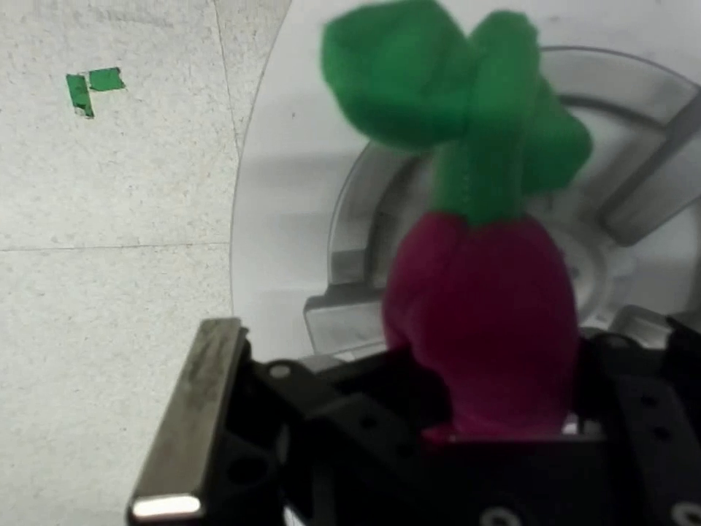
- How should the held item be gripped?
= Gently but securely around its body
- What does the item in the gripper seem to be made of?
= Soft plush fabric
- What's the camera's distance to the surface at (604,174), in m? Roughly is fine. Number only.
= 0.15
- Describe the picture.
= A gripper holds a magenta, beet-like plush toy with green leaves above a round white and grey object, with speckled tiles and two bits of green tape to the left.
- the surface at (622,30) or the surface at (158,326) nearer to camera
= surface at (622,30)
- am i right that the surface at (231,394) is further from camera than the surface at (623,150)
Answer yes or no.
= no
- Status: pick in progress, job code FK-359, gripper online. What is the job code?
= The job code is FK-359.
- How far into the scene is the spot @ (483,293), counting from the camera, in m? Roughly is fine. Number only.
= 0.12
